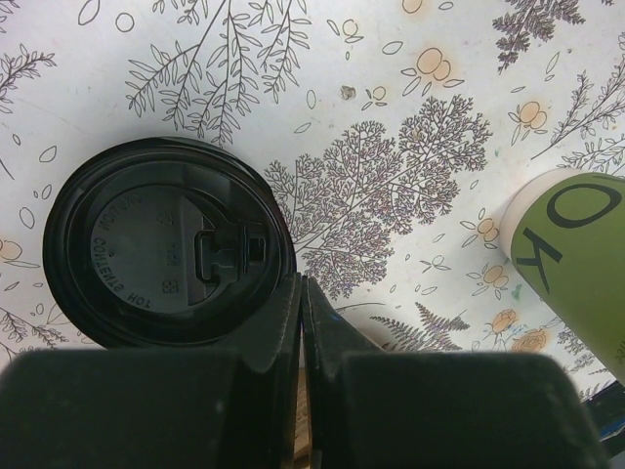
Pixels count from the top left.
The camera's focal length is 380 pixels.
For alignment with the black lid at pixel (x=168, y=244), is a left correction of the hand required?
yes
